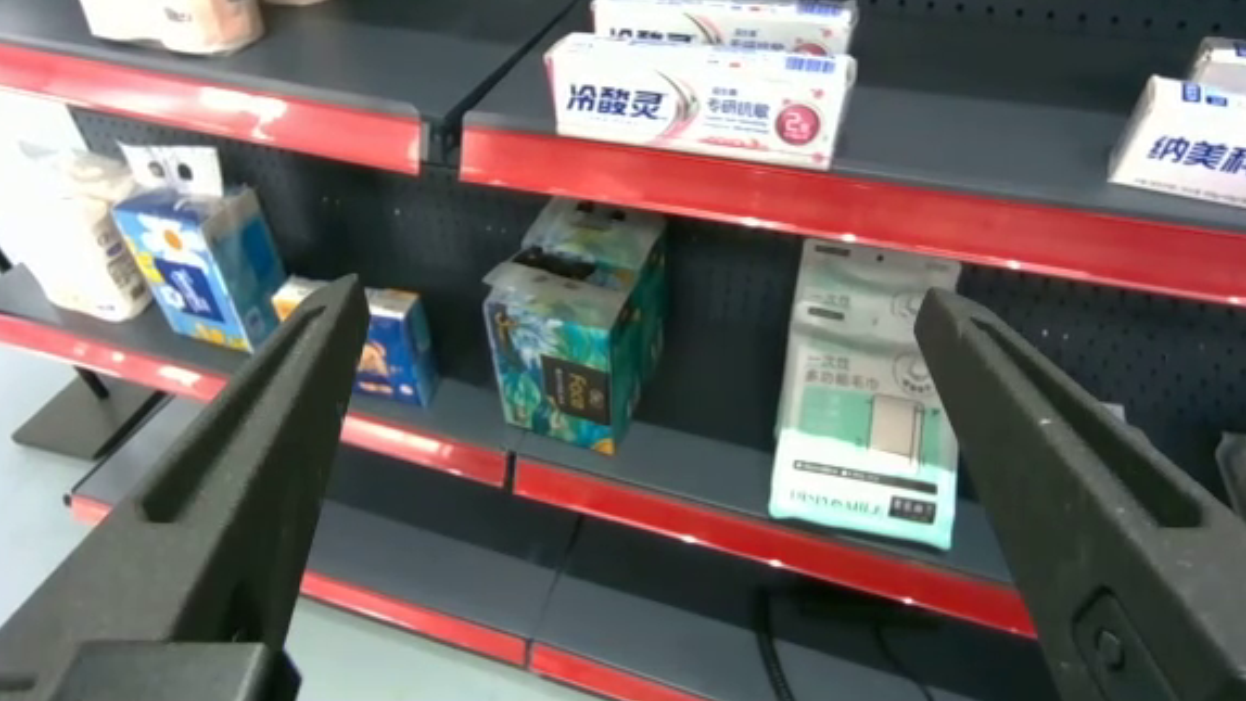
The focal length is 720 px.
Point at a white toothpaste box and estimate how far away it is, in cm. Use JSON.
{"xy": [713, 100], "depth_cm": 45.4}
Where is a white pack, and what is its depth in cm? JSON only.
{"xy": [1205, 144], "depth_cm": 40.9}
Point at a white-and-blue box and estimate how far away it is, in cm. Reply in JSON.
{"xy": [200, 246], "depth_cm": 79.3}
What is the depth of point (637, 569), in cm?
104.5
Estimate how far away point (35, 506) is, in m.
1.323
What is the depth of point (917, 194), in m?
0.444
